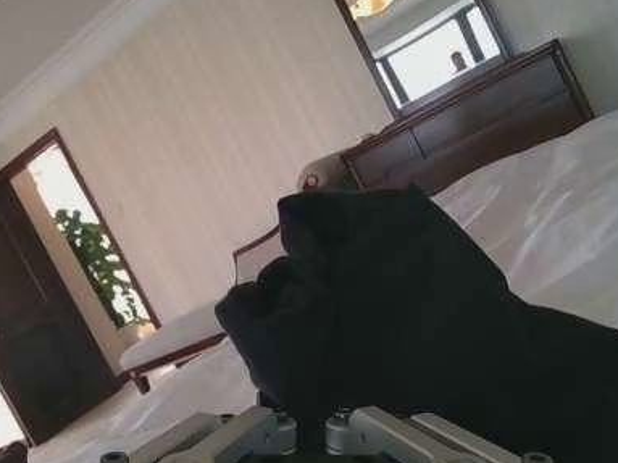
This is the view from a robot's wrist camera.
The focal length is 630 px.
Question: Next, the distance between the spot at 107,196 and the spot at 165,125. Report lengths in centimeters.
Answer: 77.0

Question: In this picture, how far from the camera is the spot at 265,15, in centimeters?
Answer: 382.0

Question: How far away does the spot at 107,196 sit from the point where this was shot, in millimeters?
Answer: 4610

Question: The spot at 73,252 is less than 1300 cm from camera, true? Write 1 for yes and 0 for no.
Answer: 1

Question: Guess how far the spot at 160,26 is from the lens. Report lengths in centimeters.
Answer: 410.1

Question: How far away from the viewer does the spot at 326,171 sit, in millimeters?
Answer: 3235

